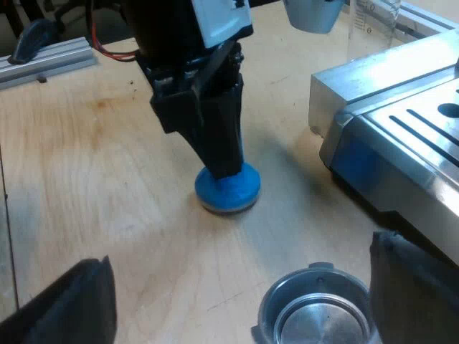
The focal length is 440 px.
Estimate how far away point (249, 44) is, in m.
0.541
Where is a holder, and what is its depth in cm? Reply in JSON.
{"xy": [315, 318], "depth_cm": 23.9}
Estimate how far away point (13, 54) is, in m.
0.492
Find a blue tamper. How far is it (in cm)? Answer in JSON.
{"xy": [227, 188], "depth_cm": 31.9}
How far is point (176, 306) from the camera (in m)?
0.272
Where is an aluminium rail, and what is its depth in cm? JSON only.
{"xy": [49, 54], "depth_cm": 50.8}
